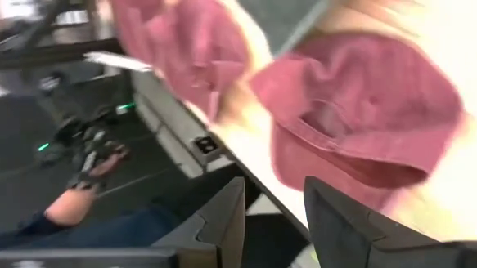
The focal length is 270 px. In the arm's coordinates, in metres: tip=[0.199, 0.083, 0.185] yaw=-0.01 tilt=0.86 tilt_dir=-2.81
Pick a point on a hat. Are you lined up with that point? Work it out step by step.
Hat: pixel (194, 33)
Spot straight below the gripper: (443, 77)
Gap right in the picture ≈ -0.335 m
Gap up in the picture ≈ -0.015 m, ignoring height (the point only appears above the landing spot because of the viewpoint)
Picture right, in the arm's axes = (cos(yaw), sin(yaw)) = (cos(-0.01), sin(-0.01)) = (1.000, -0.010)
Picture up, in the arm's axes = (-sin(yaw), cos(yaw)) = (0.010, 1.000)
Move = gap right × picture right + gap up × picture up = -0.335 × (1.000, -0.010) + (-0.015) × (0.010, 1.000) = (-0.335, -0.012) m
Target = tip + move = (0.199, 0.083) + (-0.335, -0.012) = (-0.136, 0.071) m
Distance to move = √((-0.335)² + (-0.012)²) = 0.335 m
Lined up (within 0.02 m)? 0.335 ≥ 0.02, so no
